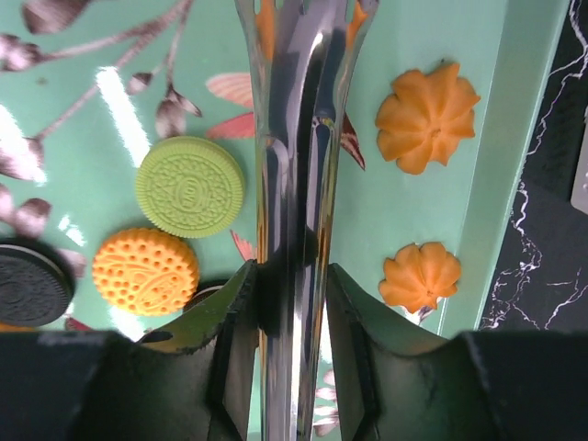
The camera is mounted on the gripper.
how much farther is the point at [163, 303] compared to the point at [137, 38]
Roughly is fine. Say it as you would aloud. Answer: Forty-eight millimetres.
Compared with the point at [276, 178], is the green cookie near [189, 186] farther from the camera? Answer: Yep.
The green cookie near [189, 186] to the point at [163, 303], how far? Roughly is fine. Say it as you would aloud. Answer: Sixty-three millimetres.
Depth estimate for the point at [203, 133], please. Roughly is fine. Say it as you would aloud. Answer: One hundred forty-four millimetres.
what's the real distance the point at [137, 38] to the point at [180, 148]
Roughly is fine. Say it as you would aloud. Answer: Forty millimetres.
